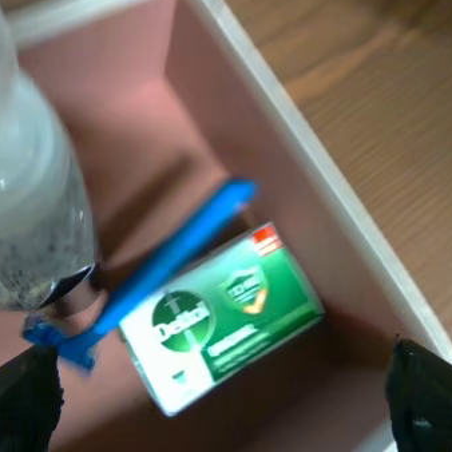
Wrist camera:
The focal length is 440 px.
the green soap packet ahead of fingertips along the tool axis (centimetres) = 9
